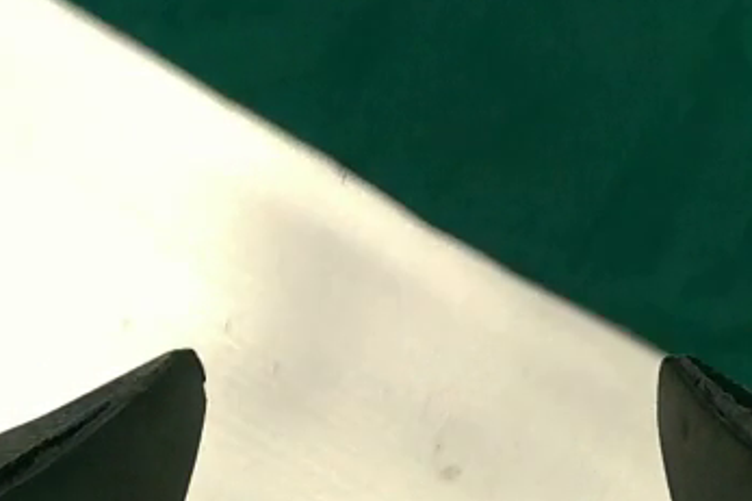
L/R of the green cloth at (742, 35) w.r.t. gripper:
right
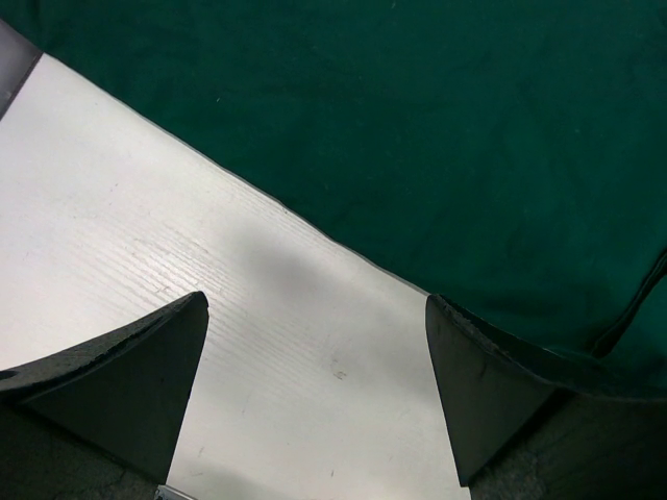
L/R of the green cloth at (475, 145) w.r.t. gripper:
right
